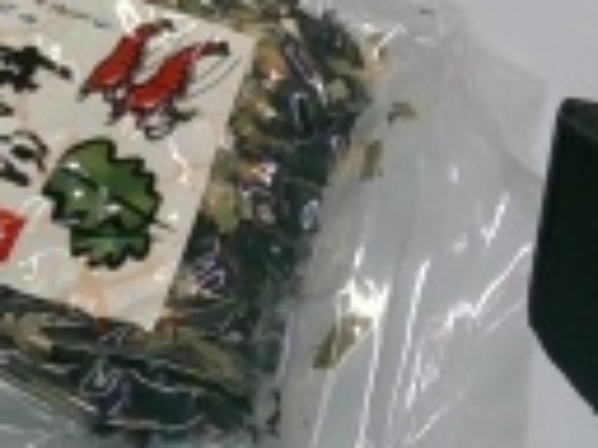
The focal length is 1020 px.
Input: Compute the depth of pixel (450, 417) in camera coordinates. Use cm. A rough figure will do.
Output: 24 centimetres
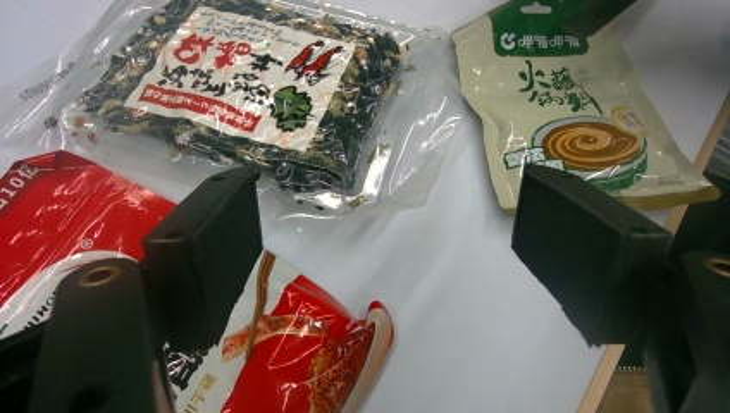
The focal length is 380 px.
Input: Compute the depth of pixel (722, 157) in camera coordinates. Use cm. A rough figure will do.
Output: 26 centimetres
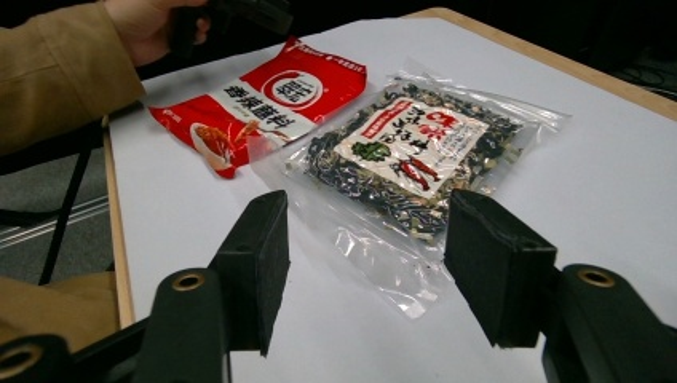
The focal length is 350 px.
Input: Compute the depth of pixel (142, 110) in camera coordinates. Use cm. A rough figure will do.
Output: 42 centimetres
